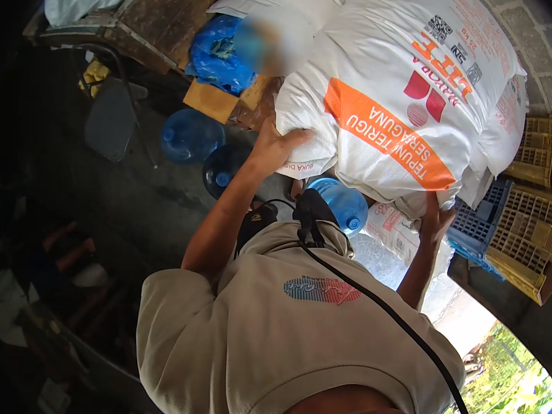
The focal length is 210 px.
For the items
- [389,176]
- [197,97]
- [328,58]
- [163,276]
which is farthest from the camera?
[197,97]

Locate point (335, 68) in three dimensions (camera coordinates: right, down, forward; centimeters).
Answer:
(7.6, -18.7, 23.3)

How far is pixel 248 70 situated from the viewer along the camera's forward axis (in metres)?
0.656

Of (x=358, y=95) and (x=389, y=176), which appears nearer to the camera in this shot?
(x=358, y=95)

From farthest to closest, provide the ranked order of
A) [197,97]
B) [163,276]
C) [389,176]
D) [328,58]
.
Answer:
[197,97]
[389,176]
[163,276]
[328,58]

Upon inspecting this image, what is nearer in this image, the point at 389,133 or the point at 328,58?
the point at 328,58

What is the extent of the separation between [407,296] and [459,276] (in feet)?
5.343

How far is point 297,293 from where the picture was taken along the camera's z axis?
0.693ft

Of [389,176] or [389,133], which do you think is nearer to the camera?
[389,133]

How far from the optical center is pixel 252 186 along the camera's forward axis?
31.0 centimetres

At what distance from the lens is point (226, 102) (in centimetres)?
78.5

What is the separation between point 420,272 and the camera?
32.1cm

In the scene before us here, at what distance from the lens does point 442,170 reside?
0.277m

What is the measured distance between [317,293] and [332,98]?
245mm

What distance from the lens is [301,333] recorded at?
158 mm

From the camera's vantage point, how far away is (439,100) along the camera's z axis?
0.231 m

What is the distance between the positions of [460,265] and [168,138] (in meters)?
2.226

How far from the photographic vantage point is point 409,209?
340mm

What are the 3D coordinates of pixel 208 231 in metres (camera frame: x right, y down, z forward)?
(-0.106, 0.038, 0.317)

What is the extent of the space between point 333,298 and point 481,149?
727mm

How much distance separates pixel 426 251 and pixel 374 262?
1.230 meters

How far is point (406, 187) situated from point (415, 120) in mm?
121

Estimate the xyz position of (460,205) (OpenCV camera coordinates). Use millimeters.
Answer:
(1002, -15, 835)
